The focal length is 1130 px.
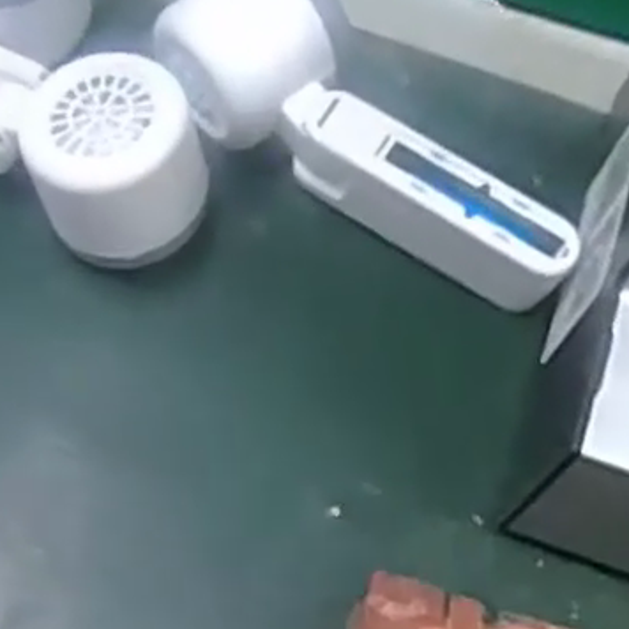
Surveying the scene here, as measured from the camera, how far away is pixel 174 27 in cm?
39.5

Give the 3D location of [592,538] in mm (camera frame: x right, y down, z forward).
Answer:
(90, 73, 376)

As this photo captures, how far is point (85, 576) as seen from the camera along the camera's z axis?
0.350 meters

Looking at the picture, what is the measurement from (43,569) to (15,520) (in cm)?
2.0

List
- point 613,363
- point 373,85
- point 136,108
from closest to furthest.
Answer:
1. point 613,363
2. point 136,108
3. point 373,85

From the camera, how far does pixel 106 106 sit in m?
0.369

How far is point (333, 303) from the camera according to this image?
0.406 meters

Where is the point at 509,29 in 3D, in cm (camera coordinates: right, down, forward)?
(7.8, -11.6, 47.6)

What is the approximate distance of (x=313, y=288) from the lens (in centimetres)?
40.8

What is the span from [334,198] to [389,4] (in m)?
0.104

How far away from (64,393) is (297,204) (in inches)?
4.36

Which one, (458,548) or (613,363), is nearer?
(613,363)

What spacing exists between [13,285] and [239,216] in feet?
0.284

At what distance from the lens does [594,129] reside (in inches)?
17.29

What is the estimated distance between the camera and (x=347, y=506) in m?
0.375

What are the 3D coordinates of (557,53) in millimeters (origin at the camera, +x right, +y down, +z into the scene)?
(97, -105, 474)

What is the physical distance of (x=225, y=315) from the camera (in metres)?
0.401

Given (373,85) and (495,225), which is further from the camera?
(373,85)

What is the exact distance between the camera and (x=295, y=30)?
396mm

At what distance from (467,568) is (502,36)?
221mm

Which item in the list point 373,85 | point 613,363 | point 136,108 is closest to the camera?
point 613,363

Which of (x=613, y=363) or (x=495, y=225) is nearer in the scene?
(x=613, y=363)

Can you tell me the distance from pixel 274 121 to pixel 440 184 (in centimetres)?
6.3
